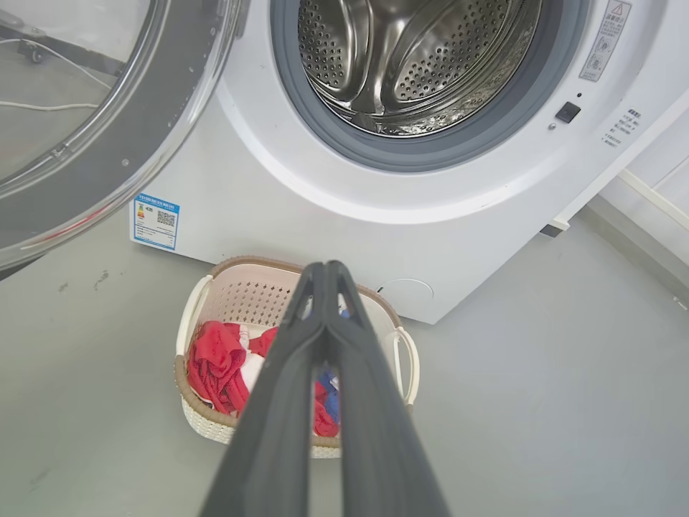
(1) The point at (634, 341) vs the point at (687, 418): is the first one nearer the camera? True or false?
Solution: false
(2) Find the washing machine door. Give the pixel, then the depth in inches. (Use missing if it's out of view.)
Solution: (161, 126), 12 in
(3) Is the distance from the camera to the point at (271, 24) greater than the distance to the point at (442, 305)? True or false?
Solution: false
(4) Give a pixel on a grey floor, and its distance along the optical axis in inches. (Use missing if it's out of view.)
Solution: (603, 430), 31 in
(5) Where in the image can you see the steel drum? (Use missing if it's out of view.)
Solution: (416, 64)
